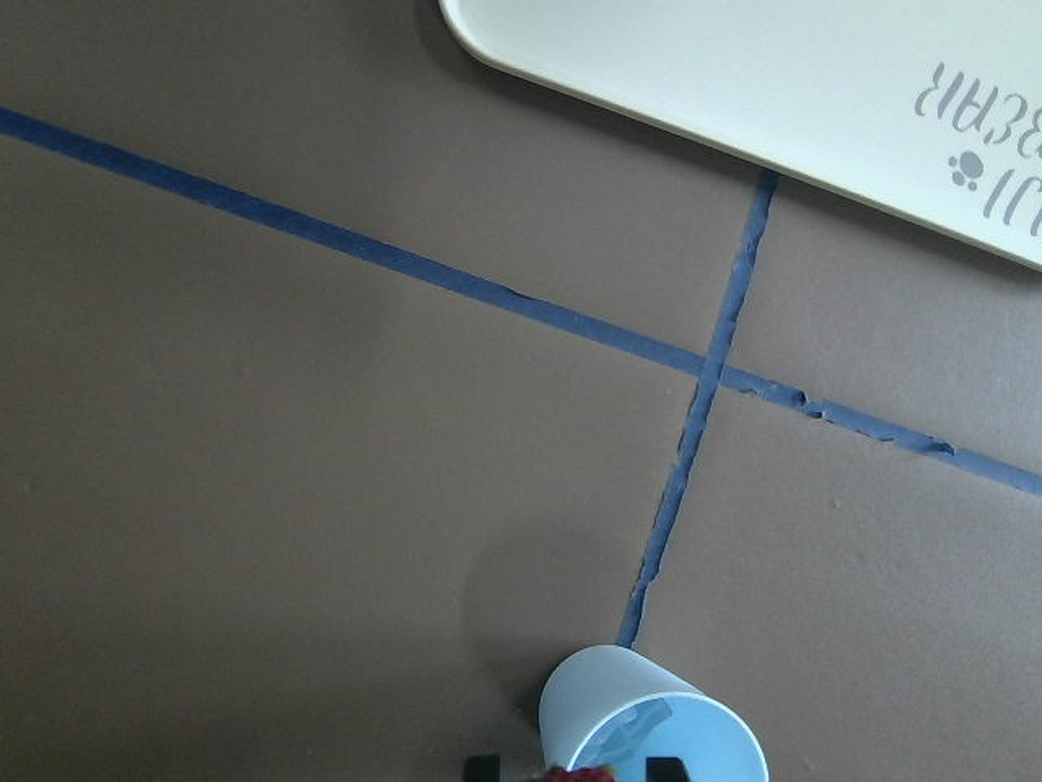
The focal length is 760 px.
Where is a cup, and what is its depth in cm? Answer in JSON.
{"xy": [616, 709], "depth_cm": 26.7}
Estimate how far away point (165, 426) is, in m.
0.31
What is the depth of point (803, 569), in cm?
36.0
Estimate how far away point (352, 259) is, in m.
0.32
